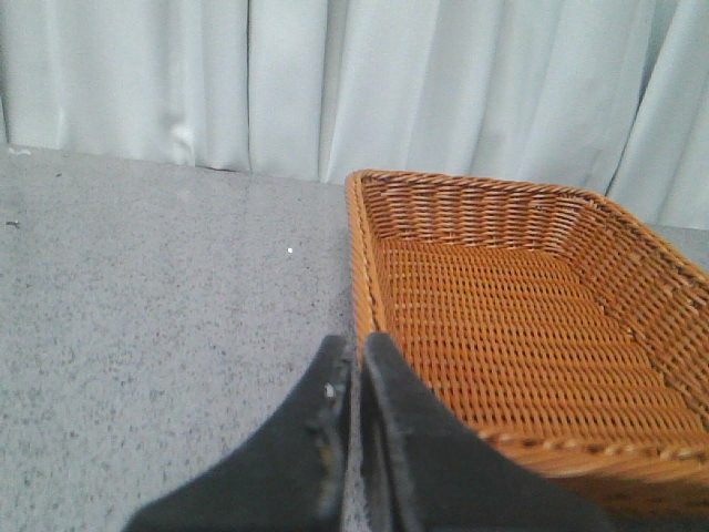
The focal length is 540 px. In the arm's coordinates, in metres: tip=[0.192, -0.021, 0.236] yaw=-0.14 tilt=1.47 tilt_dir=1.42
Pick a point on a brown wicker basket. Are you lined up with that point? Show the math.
Brown wicker basket: at (487, 288)
Where the gripper would land if lowered vertically: below the picture
Error right in the picture ≈ 0.127 m
Error up in the picture ≈ 0.275 m
Picture right, in the arm's axes = (cos(yaw), sin(yaw)) = (cos(-0.14), sin(-0.14)) = (0.990, -0.140)
Picture up, in the arm's axes = (-sin(yaw), cos(yaw)) = (0.140, 0.990)
Move = error right × picture right + error up × picture up = 0.127 × (0.990, -0.140) + 0.275 × (0.140, 0.990) = (0.164, 0.254) m
Goal = tip + move = (0.192, -0.021) + (0.164, 0.254) = (0.356, 0.233) m
Distance to move = √(0.164² + 0.254²) = 0.302 m
Lined up (within 0.02 m)? 0.302 ≥ 0.02, so no
